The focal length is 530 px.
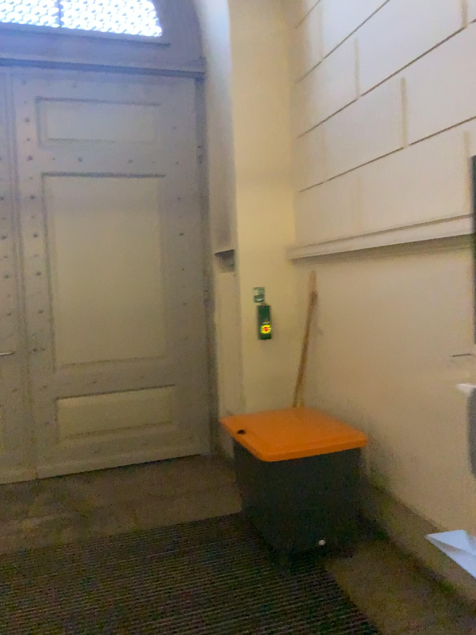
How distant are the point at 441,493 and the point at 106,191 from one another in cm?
340

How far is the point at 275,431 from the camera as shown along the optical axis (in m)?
2.98

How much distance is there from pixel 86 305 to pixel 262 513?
94.6 inches

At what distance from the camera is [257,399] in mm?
4152

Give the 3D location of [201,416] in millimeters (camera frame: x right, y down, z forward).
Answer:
(-324, 953, 4742)

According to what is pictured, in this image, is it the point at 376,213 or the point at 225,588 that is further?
the point at 376,213

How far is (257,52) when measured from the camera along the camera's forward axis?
3.94 meters

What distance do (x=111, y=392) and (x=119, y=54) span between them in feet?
9.28

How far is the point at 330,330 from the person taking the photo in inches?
143

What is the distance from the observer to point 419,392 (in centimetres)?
266

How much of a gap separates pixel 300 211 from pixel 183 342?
1.57m

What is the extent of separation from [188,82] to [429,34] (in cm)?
256

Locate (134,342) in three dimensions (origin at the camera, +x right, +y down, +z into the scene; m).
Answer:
(-0.89, 0.28, 4.58)

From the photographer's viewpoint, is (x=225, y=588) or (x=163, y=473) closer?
(x=225, y=588)

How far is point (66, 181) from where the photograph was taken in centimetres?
435

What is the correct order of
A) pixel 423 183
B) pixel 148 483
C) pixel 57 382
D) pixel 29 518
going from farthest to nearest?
pixel 57 382 > pixel 148 483 > pixel 29 518 > pixel 423 183

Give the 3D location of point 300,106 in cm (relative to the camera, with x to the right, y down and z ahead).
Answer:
(47, -150, 390)

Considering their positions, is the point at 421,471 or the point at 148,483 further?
the point at 148,483

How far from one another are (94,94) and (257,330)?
7.80 ft

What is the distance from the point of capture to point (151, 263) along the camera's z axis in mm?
4605

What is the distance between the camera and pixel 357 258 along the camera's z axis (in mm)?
3260

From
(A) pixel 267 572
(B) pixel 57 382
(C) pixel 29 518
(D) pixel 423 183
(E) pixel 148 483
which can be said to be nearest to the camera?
(D) pixel 423 183

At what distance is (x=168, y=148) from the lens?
4594mm
